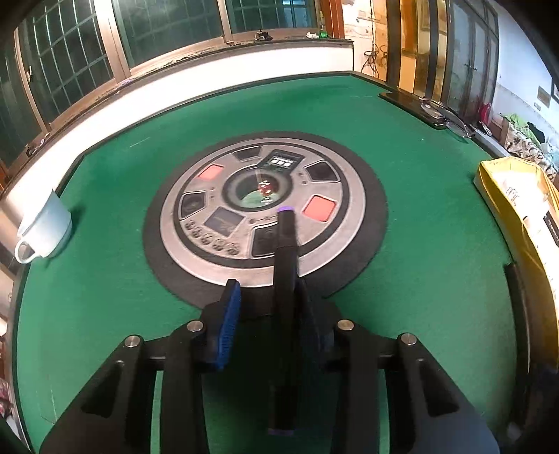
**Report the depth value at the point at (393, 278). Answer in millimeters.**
124 millimeters

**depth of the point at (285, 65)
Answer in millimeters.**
980 millimeters

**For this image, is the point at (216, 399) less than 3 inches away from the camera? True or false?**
False

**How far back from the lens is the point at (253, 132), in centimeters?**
27.0 centimeters

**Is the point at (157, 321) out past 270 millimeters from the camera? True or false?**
False

